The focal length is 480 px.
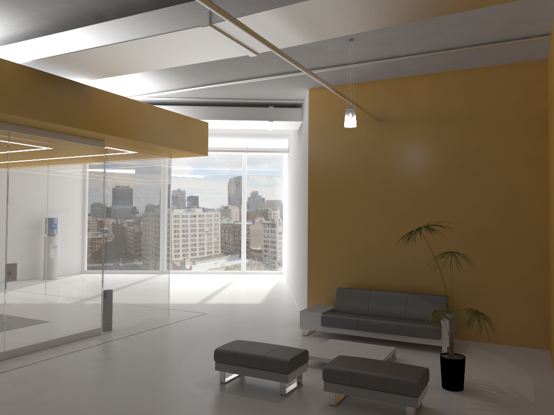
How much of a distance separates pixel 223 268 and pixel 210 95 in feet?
28.3

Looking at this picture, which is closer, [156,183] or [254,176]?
[156,183]

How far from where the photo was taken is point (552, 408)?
506 cm

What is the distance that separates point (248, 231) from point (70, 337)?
9.98 m

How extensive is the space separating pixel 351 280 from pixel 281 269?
8578mm

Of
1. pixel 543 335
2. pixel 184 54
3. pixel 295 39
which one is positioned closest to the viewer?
pixel 295 39

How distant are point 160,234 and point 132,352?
291 cm

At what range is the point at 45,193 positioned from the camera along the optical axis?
23.6ft

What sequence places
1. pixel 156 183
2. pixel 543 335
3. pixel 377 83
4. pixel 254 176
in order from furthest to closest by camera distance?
1. pixel 254 176
2. pixel 156 183
3. pixel 377 83
4. pixel 543 335

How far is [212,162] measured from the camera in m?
17.2

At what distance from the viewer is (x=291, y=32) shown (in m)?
5.27

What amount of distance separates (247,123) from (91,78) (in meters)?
4.14

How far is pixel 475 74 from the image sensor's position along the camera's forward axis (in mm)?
7916

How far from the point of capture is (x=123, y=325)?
856 cm

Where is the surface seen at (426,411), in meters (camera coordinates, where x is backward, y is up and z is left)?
(-4.94, -2.10, -1.54)

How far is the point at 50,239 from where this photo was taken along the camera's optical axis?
7261 mm

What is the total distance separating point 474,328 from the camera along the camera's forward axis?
782 cm

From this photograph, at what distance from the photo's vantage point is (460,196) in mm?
7976

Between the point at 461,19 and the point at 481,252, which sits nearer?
the point at 461,19

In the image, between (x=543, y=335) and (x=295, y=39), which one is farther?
(x=543, y=335)

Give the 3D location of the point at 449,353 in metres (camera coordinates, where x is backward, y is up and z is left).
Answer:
(-5.63, -1.72, -2.03)

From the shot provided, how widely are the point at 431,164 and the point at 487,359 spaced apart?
3223 millimetres

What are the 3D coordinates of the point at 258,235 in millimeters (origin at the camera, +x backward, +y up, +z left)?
(-17240, -1001, 651)
